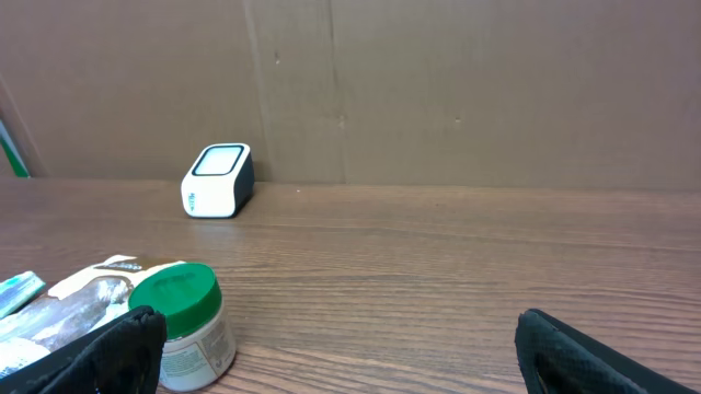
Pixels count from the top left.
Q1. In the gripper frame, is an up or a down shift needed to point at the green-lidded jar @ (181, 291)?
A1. down

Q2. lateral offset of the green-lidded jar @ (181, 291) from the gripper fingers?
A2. left by 5.1 inches

